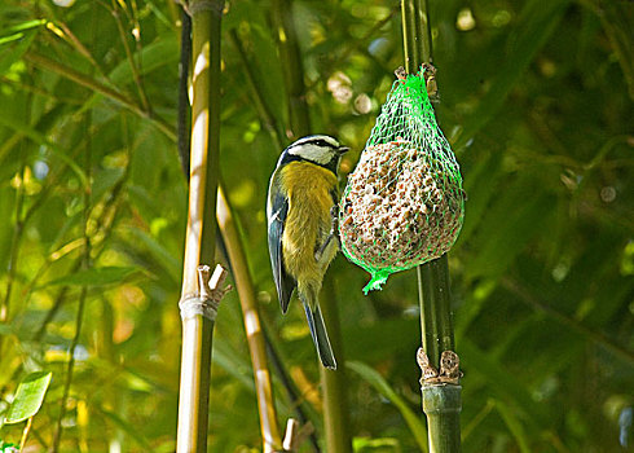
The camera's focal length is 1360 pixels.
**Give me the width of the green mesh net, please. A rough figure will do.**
55 millimetres

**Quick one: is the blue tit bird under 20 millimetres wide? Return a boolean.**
False

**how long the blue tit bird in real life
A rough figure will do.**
123 millimetres

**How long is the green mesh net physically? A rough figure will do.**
105 millimetres

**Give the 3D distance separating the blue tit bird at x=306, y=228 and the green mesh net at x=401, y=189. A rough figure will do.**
104 millimetres

